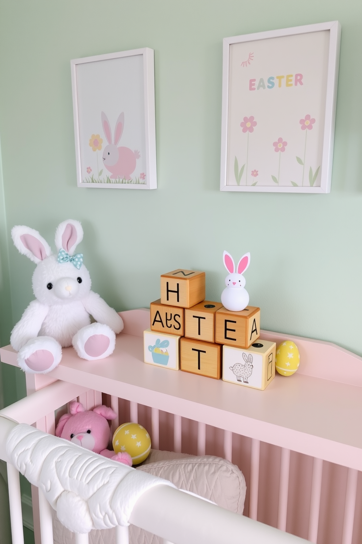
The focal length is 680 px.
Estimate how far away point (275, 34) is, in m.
1.251
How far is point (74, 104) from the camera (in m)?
1.507
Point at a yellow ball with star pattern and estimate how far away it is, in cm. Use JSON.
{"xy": [132, 441], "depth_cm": 146.7}
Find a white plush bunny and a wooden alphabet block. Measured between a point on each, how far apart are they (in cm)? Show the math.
White plush bunny: pixel (60, 304), depth ≈ 148.7 cm
Wooden alphabet block: pixel (249, 364), depth ≈ 128.0 cm
Offset in the image plane ≈ 40.7 cm
Depth offset = 148.7 − 128.0 = 20.7 cm
Total distance = √(offset in the image plane² + depth offset²) = √(40.7² + 20.7²) = 45.7 cm
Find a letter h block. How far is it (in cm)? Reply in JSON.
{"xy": [182, 287], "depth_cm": 134.2}
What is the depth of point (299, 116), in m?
1.264
